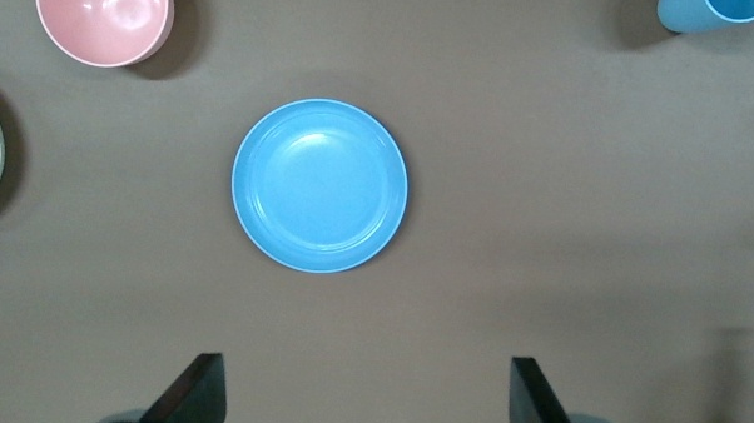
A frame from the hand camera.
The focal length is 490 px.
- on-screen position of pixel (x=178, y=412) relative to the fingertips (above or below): below
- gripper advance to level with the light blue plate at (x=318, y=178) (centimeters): 40.8
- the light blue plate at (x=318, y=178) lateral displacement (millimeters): left 84
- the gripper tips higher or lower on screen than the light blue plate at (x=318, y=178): lower
